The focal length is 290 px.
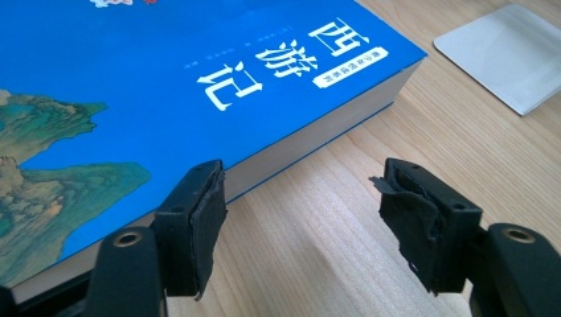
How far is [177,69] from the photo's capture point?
0.422ft

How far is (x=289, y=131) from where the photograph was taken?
0.117 meters

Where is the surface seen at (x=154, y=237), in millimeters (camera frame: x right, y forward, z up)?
(-27, 61, -17)

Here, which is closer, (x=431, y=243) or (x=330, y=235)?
(x=431, y=243)

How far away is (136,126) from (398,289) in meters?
0.129

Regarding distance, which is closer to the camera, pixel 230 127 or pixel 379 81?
pixel 230 127

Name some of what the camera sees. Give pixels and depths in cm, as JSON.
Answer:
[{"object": "blue book", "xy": [166, 86], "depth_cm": 12.3}]

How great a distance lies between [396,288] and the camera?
0.125 meters

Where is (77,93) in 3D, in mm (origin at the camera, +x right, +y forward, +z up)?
(-82, 116, 27)

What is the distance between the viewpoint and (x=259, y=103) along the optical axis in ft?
0.403

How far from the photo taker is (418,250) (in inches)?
3.07

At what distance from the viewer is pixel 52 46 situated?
128mm

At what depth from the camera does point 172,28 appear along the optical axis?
0.143 meters

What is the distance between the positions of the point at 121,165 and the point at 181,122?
2.7 cm

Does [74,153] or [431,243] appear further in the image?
[74,153]

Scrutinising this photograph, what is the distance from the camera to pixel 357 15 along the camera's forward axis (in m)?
0.161

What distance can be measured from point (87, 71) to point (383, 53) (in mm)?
138

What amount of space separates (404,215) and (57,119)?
12.7cm
